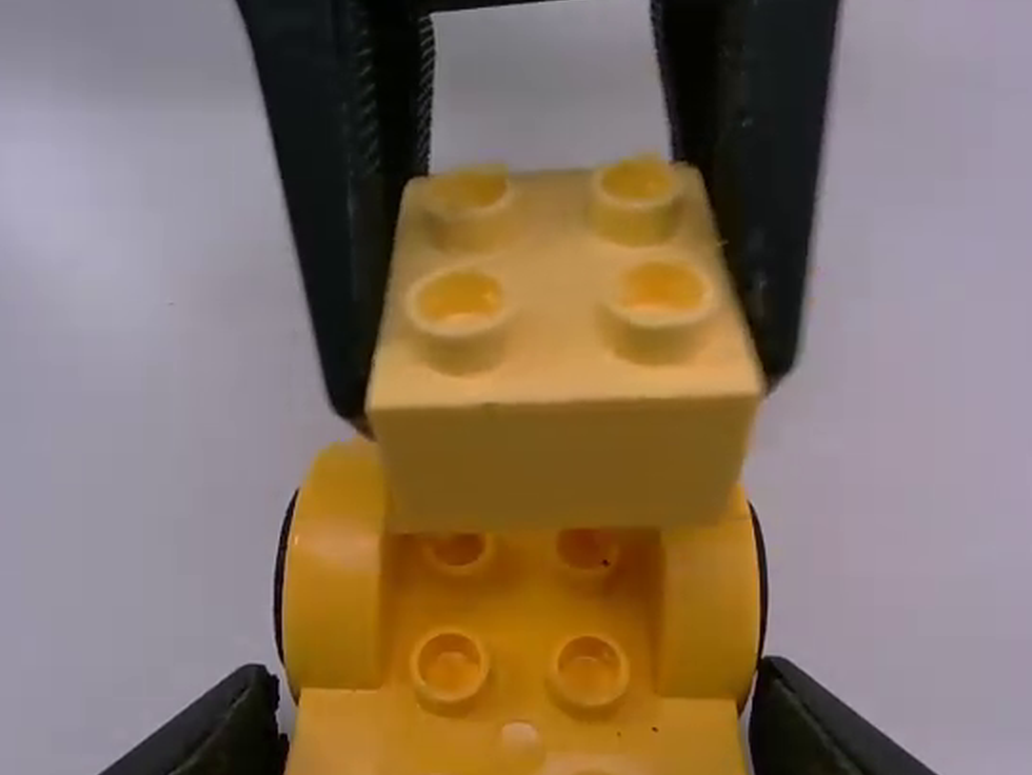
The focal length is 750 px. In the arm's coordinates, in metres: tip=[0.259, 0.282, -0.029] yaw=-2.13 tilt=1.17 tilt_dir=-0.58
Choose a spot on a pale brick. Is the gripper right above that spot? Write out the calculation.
Pale brick: at (556, 457)
Spot straight below the gripper: (516, 705)
Offset right in the image ≈ 0.001 m
Offset up in the image ≈ 0.006 m
Image right, in the arm's axes = (cos(yaw), sin(yaw)) = (cos(-2.13), sin(-2.13)) = (-0.531, -0.848)
Image up, in the arm's axes = (-sin(yaw), cos(yaw)) = (0.848, -0.531)
Move = offset right * image right + offset up * image up = 0.001 * (-0.531, -0.848) + 0.006 * (0.848, -0.531) = (0.005, -0.004) m
Goal = tip + move = (0.259, 0.282) + (0.005, -0.004) = (0.264, 0.278) m
Distance to move = sqrt(0.005^2 + (-0.004)^2) = 0.006 m
Lined up (within 0.02 m)? 0.006 < 0.02, so yes
